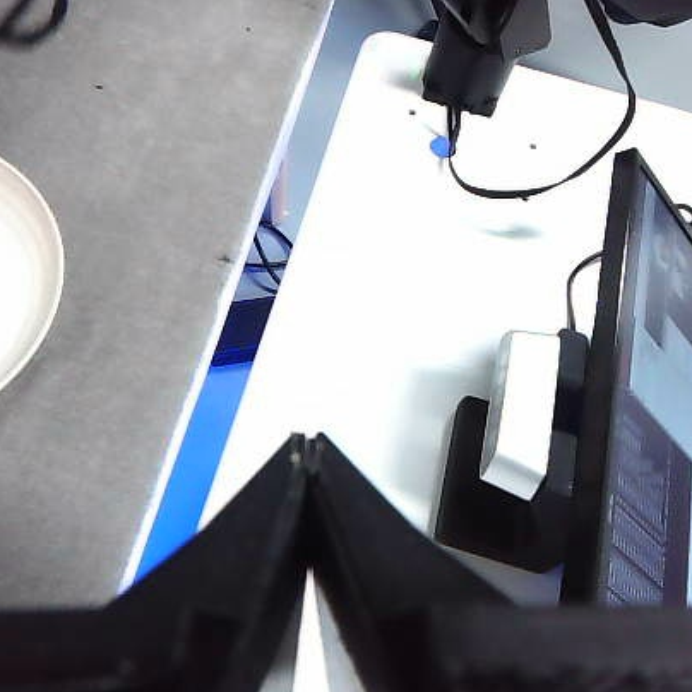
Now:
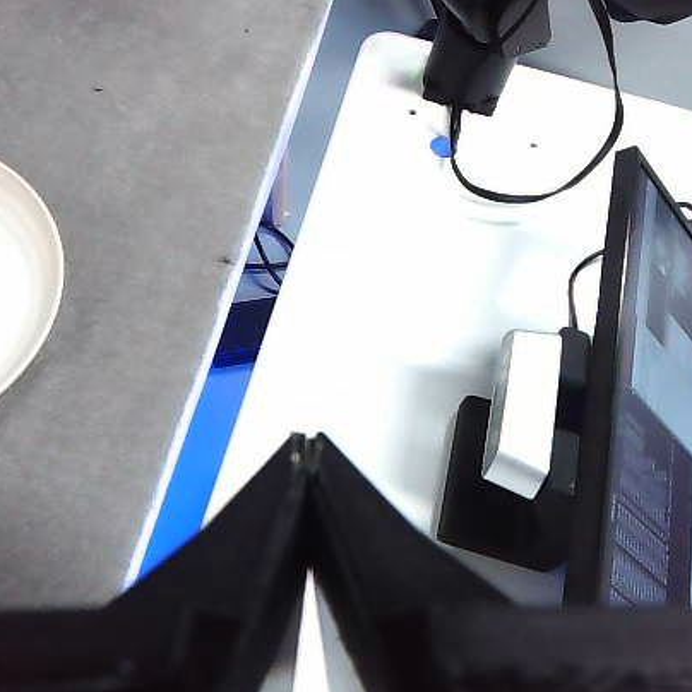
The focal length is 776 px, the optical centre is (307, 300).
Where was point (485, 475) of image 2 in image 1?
[483, 476]
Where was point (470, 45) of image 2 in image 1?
[469, 46]
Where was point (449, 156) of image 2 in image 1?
[448, 157]
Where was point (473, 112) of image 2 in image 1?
[472, 113]
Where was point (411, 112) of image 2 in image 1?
[411, 112]
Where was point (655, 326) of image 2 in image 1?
[653, 328]
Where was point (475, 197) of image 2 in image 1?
[474, 198]
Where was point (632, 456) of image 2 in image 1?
[630, 458]
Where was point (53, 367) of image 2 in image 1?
[53, 364]
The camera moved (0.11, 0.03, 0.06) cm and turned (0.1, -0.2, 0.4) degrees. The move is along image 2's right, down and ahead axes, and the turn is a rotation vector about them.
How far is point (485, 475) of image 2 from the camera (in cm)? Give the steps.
In image 1: (483, 476)
Lens distortion: small
With the camera's turn undone = (483, 476) rotated by (-0.1, 0.2, -0.4) degrees = (487, 476)
Parallax in x = 487 - 485 = 2 px, too small to triangulate
Depth ≈ 34.9 cm
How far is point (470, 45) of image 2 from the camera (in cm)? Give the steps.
In image 1: (469, 46)
Lens distortion: small
With the camera's turn undone = (469, 46) rotated by (-0.1, 0.2, -0.4) degrees = (470, 46)
Parallax in y = 46 - 45 = 1 px, too small to triangulate
Depth ≈ 52.5 cm
